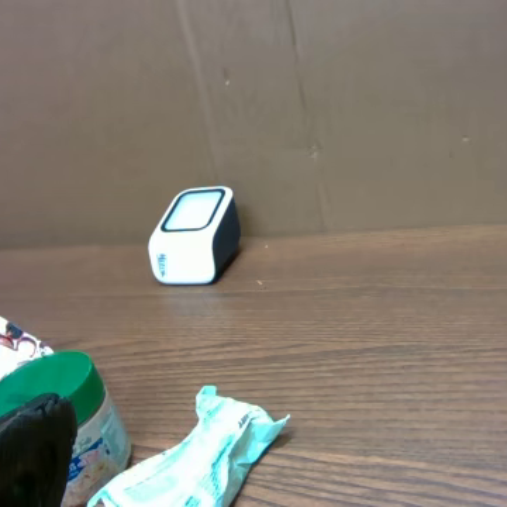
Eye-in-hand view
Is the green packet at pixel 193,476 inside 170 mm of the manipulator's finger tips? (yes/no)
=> no
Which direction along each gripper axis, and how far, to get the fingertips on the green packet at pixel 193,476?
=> left: 72 mm, down: 168 mm, forward: 122 mm
